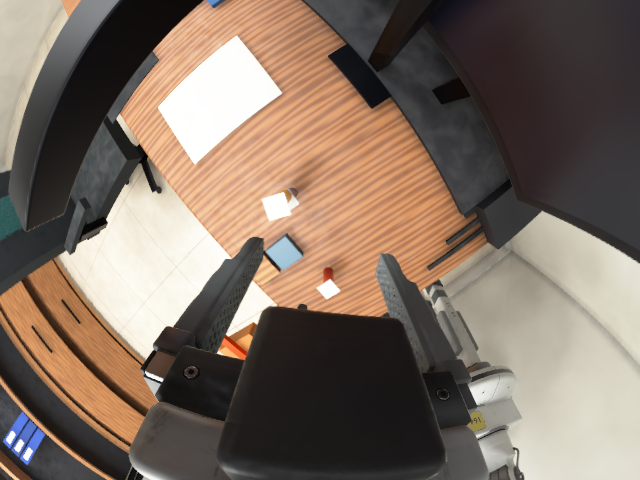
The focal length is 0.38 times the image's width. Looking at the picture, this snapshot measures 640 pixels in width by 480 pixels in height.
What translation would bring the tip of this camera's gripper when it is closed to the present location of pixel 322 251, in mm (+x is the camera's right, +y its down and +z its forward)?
(5, 14, 368)

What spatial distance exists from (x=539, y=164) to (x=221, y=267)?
0.386 metres

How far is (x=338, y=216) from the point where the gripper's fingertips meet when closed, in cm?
34.4

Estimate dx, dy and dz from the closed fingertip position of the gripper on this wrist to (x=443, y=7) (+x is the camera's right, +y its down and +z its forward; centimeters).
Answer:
(15.3, -30.0, 0.3)

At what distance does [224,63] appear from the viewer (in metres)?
0.379

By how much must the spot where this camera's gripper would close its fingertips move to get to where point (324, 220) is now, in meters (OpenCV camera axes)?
(0.009, -0.053, 0.341)

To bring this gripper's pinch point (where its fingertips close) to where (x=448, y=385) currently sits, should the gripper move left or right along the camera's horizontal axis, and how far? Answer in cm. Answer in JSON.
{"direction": "right", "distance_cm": 3.6}

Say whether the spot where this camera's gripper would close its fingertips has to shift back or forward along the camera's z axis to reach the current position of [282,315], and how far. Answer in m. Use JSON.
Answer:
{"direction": "back", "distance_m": 0.122}

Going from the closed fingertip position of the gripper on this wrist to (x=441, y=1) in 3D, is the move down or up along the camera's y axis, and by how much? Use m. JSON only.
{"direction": "up", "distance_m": 0.250}

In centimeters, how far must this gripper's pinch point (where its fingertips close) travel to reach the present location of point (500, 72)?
30.6

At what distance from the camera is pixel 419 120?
41.0 centimetres

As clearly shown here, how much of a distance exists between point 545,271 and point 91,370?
3.719m

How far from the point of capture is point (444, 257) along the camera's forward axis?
1.712ft

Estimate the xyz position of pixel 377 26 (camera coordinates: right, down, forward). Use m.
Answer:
(0.114, -0.423, 0.338)

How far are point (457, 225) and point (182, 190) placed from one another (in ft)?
2.114

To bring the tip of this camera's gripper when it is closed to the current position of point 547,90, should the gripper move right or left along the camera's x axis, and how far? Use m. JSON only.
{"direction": "right", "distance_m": 0.236}

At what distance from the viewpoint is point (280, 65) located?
38.9 cm

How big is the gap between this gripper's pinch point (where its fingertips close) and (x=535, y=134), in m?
0.309

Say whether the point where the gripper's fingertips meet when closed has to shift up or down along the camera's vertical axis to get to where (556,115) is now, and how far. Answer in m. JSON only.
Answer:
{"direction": "up", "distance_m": 0.146}

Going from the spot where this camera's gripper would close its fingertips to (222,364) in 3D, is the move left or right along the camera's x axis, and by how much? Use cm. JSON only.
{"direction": "left", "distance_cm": 2.7}
